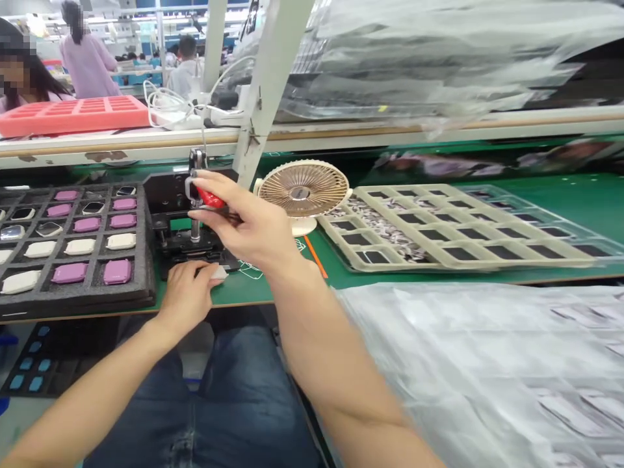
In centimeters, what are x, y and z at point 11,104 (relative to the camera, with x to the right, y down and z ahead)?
(-101.2, -68.7, 31.6)

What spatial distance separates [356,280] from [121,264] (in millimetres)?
432

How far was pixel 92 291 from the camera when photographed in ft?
0.556

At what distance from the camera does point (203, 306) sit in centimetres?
29.8

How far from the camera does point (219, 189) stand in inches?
7.86

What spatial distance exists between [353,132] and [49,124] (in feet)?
2.019

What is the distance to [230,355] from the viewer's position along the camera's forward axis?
19.21 inches

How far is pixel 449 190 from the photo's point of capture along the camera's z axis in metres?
0.792

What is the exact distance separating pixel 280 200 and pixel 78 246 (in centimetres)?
43.4

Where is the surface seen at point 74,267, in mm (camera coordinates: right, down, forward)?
(-301, 71, 180)

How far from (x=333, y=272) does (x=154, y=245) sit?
1.182 ft

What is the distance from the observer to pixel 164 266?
1.138ft

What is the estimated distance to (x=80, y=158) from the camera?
241 mm

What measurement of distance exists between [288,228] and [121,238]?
255 mm

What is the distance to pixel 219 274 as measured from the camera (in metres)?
0.362

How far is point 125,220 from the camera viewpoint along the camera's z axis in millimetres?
282

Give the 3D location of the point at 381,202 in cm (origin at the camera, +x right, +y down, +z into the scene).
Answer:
(14.3, -9.8, 67.4)
